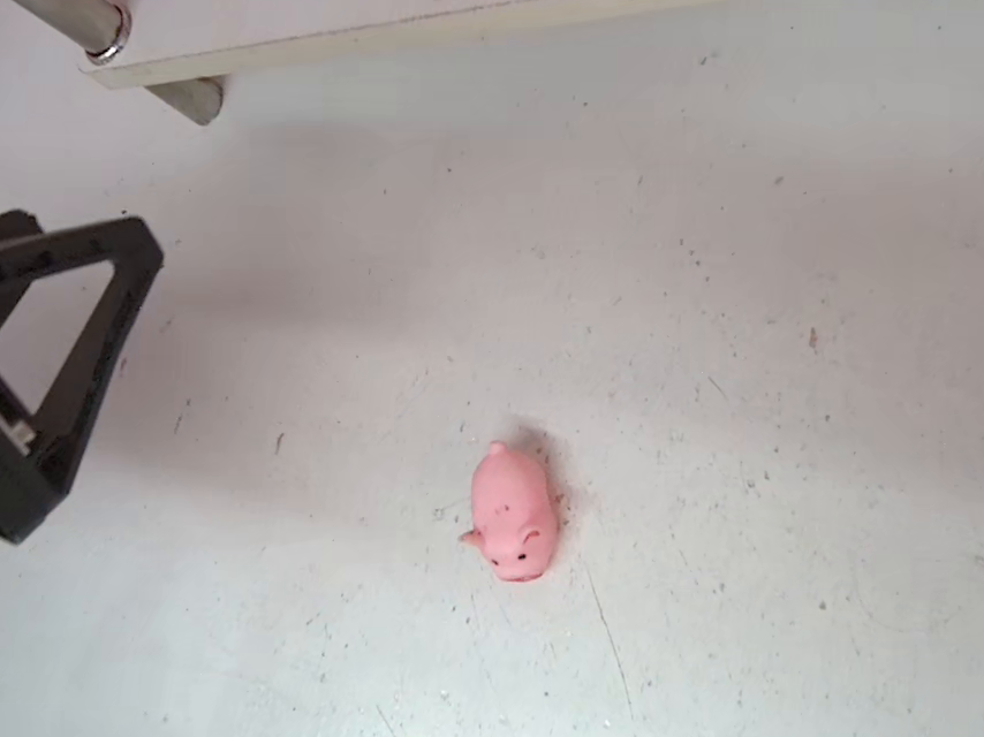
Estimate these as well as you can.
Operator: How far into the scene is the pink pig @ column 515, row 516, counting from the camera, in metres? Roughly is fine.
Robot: 0.30 m
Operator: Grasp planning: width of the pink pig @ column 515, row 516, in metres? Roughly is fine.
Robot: 0.03 m
